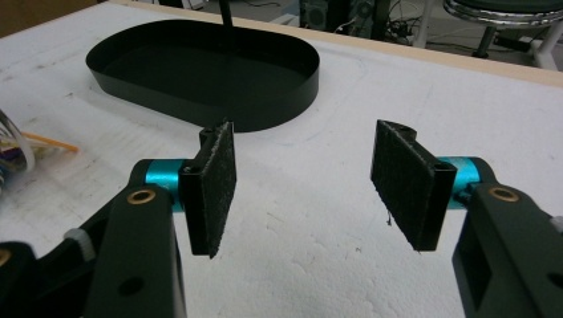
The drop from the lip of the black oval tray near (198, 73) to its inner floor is 28 mm.
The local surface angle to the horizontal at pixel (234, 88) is 1 deg.
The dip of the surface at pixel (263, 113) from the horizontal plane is 90 deg.
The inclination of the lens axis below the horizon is 45 deg.
